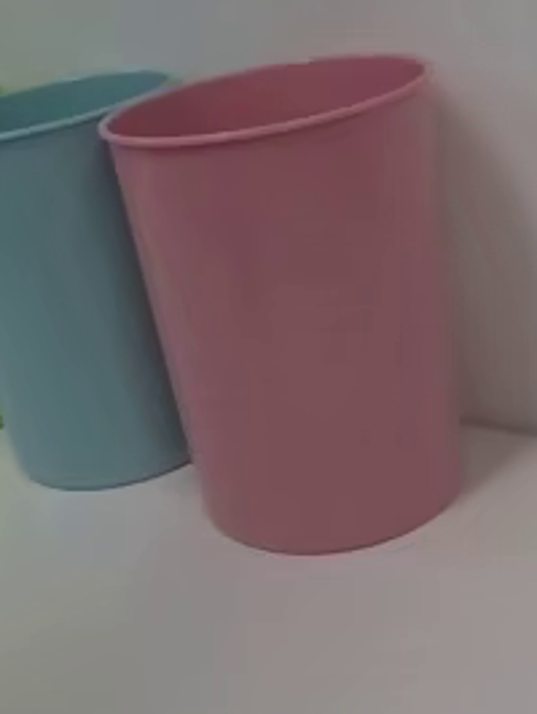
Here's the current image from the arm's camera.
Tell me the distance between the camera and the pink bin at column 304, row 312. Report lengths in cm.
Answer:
The z-distance from the camera to the pink bin at column 304, row 312 is 48.0 cm.
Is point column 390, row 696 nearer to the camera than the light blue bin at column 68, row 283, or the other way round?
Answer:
The light blue bin at column 68, row 283 and point column 390, row 696 differ in depth, and the closer of them is point column 390, row 696.
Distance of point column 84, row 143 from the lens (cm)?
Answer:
The camera sees point column 84, row 143 at a depth of 55.0 cm.
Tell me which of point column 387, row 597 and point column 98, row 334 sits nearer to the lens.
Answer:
Between point column 387, row 597 and point column 98, row 334, the one that comes first in depth is point column 387, row 597.
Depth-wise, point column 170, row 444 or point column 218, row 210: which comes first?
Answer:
In the depth comparison of point column 170, row 444 and point column 218, row 210, the closer one is point column 218, row 210.
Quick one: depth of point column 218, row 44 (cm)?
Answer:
The camera's distance to point column 218, row 44 comes out to 62.9 cm.
